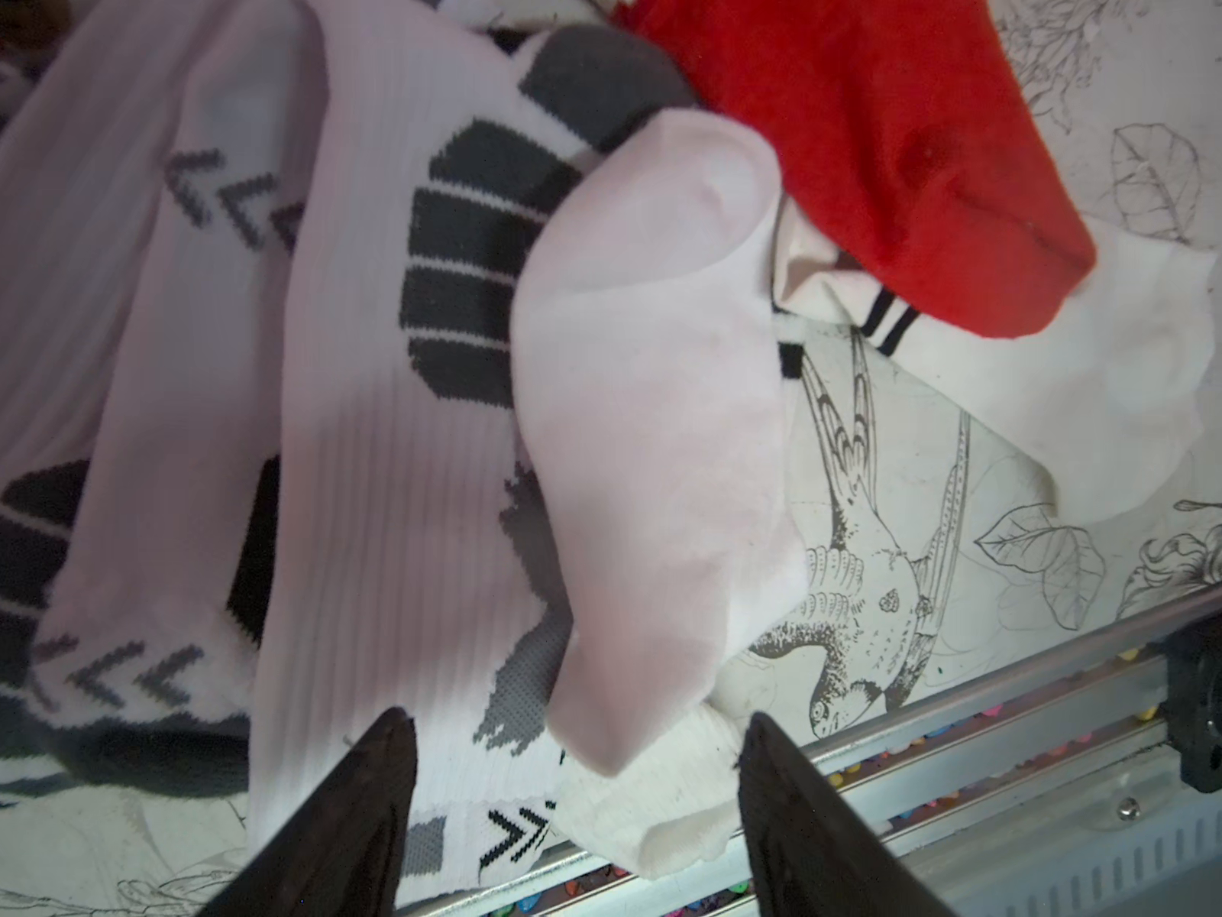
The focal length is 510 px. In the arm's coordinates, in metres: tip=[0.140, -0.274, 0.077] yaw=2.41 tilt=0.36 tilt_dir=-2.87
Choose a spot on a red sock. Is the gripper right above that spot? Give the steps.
Red sock: at (876, 87)
Spot straight below the gripper: (546, 621)
Gap right in the picture ≈ 0.093 m
Gap up in the picture ≈ 0.133 m
Picture right, in the arm's axes = (cos(yaw), sin(yaw)) = (cos(2.41), sin(2.41)) = (-0.744, 0.668)
Picture up, in the arm's axes = (-sin(yaw), cos(yaw)) = (-0.668, -0.744)
Move = gap right * picture right + gap up * picture up = 0.093 * (-0.744, 0.668) + 0.133 * (-0.668, -0.744) = (-0.158, -0.037) m
New position = tip + move = (0.140, -0.274) + (-0.158, -0.037) = (-0.018, -0.311) m
Distance to move = sqrt((-0.158)^2 + (-0.037)^2) = 0.162 m
Lined up (within 0.02 m)? 0.162 >= 0.02, so no
